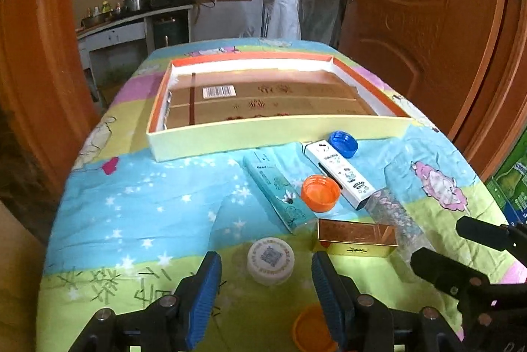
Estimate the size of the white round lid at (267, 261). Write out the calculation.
Actual size ≈ 2.8 cm
Edges: (247, 260), (293, 263)
Apparent size = sqrt((293 - 247)^2 + (263 - 260)^2) = 46 px
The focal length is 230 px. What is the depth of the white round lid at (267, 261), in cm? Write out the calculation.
Distance = focal length * actual size / apparent size = 230 * 2.8 / 46 = 14.0 cm
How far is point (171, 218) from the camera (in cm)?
15.9
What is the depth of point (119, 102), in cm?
27.1
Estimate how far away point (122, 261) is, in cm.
13.2
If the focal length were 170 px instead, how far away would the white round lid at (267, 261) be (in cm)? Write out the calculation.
Distance = focal length * actual size / apparent size = 170 * 2.8 / 46 = 10.3 cm
